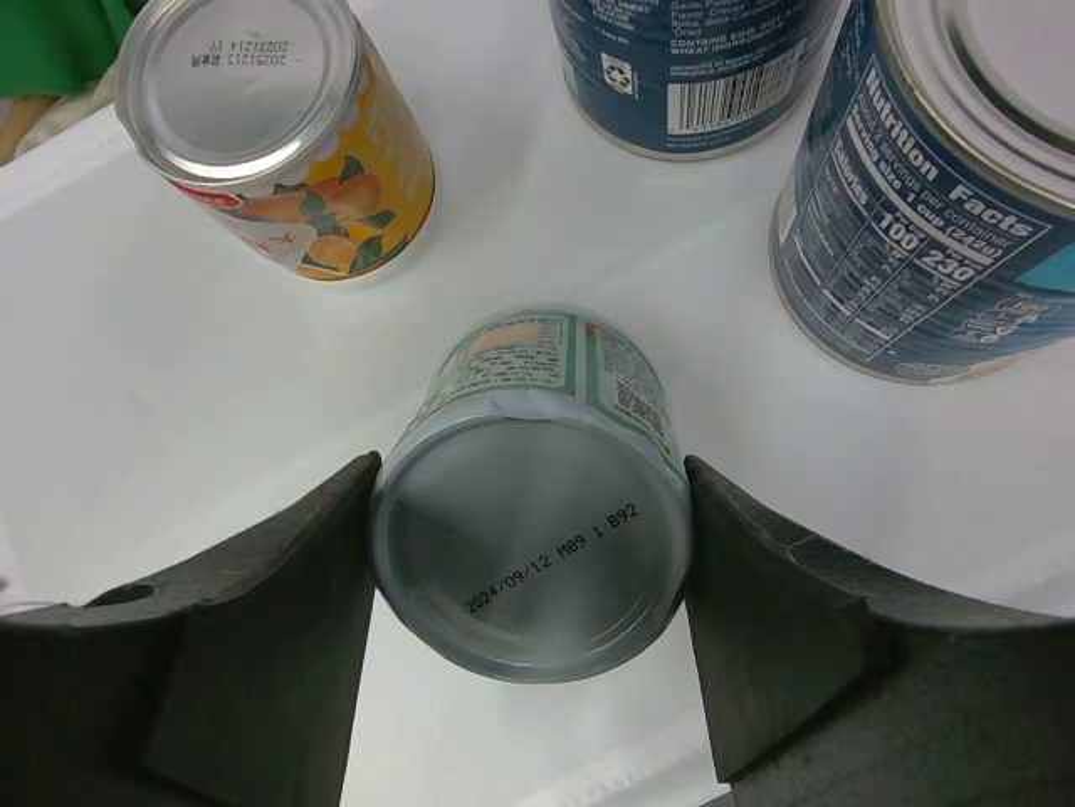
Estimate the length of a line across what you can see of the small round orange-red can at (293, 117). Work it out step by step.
True size ≈ 6.1 cm
Edge pixels: (177, 186), (384, 64)
Size in the image = √((384 - 177)² + (186 - 64)²) = 240 px
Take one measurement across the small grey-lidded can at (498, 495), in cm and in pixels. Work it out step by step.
True size ≈ 5.5 cm
Edge pixels: (375, 495), (687, 495)
Size in the image = 687 - 375 = 312 px
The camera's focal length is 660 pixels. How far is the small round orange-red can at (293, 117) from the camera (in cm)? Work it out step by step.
Depth = focal length · true size / size in the image = 660 · 6.1 / 240 = 16.8 cm
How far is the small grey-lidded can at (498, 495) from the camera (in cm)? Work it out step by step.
Depth = focal length · true size / size in the image = 660 · 5.5 / 312 = 11.6 cm
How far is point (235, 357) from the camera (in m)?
0.226
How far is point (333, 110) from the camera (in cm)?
15.7
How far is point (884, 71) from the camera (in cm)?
10.1
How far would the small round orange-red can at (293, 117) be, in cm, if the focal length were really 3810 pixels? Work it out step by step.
Depth = focal length · true size / size in the image = 3810 · 6.1 / 240 = 96.8 cm
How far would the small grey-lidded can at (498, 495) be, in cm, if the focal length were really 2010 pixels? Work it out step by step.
Depth = focal length · true size / size in the image = 2010 · 5.5 / 312 = 35.4 cm
